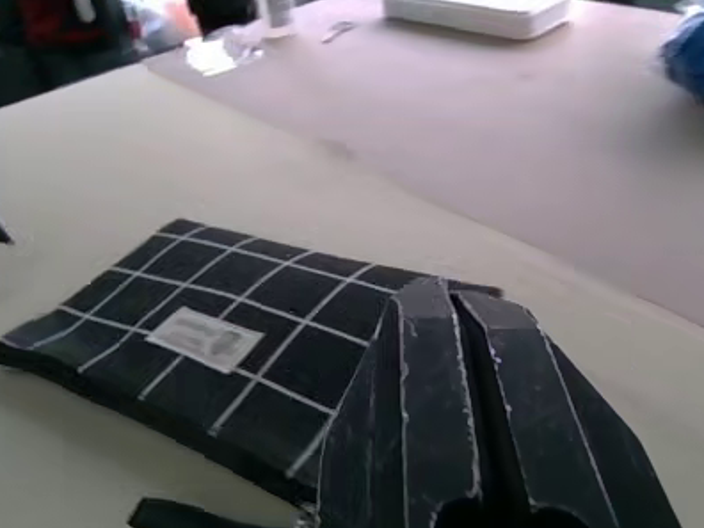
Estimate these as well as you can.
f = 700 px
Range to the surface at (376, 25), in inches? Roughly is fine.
29
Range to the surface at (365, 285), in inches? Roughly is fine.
13
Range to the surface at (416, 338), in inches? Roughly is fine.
3
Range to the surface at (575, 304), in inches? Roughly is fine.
12
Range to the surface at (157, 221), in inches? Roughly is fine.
17
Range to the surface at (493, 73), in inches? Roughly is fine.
23
